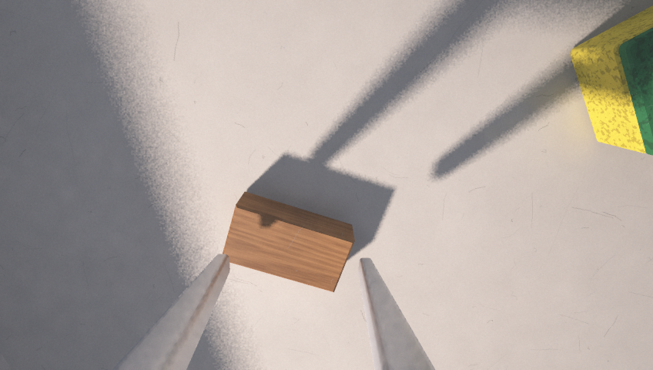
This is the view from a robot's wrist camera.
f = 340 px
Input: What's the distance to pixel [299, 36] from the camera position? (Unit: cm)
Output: It's 18.5 centimetres away.
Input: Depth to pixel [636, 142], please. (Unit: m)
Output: Depth: 0.173 metres.
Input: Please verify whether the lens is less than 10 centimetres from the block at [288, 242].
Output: Nope
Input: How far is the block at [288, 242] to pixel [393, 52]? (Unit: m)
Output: About 0.122 metres, straight-line.
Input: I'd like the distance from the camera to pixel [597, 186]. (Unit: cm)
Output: It's about 21.3 centimetres away.
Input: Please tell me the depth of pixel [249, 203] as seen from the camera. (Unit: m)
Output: 0.197 metres.
